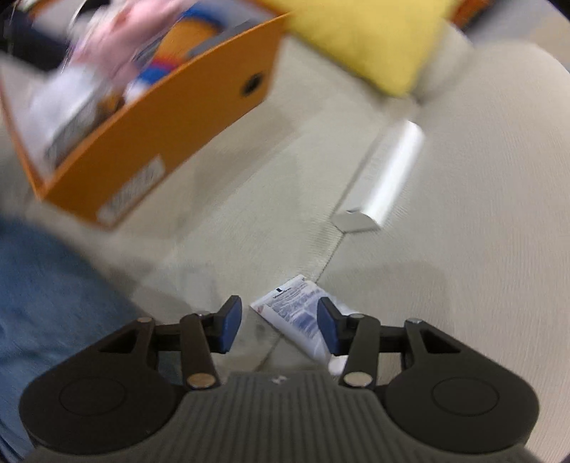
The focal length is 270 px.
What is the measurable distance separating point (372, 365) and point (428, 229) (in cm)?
17.1

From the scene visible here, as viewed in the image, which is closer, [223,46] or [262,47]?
[223,46]

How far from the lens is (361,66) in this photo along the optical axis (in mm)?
278

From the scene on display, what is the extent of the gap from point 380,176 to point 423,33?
21.3 centimetres

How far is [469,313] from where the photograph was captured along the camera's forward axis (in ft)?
0.437

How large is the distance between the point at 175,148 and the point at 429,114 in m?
0.335

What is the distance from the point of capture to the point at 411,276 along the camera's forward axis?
186 mm

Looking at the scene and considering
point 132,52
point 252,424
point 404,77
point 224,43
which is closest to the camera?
point 252,424

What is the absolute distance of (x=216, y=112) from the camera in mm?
212

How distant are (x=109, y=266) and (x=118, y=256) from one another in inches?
0.51

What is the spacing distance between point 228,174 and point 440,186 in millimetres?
206

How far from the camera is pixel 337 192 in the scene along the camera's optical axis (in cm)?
28.9

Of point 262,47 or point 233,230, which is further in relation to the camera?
point 233,230

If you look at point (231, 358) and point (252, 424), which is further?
point (231, 358)

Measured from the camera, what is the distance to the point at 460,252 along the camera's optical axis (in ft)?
0.535

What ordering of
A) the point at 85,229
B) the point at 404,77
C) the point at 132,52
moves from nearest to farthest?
1. the point at 132,52
2. the point at 85,229
3. the point at 404,77

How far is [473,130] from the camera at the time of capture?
219mm

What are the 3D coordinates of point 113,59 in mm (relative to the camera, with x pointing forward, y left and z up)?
(153, 154, 161)

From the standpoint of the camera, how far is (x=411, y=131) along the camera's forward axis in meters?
0.275

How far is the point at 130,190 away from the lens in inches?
7.89

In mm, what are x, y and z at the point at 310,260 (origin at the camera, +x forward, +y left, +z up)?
(271, -22, -18)

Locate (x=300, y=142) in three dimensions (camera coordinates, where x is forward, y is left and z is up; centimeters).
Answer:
(28.2, -1.2, 11.2)

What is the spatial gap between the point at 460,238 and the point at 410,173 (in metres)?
0.119
